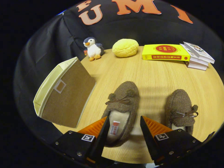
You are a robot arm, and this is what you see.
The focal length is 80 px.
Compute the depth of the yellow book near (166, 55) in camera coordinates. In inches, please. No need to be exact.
11 inches
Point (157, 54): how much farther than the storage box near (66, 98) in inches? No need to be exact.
3 inches
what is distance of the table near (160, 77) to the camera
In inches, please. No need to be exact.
10 inches
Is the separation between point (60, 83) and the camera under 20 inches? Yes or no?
yes
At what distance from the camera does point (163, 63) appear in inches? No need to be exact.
12 inches
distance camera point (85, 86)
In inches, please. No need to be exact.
12 inches
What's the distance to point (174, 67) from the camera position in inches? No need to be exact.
10 inches
